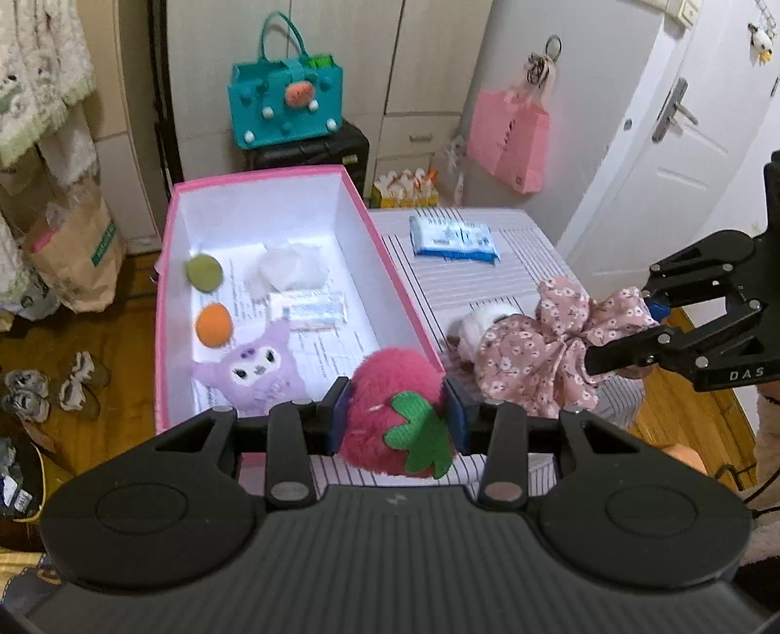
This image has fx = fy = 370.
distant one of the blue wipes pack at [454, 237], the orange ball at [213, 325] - the blue wipes pack
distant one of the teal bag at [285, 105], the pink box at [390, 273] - the teal bag
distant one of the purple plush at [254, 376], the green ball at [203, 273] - the green ball
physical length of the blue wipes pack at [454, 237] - 123 mm
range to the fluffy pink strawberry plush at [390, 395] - 139 mm
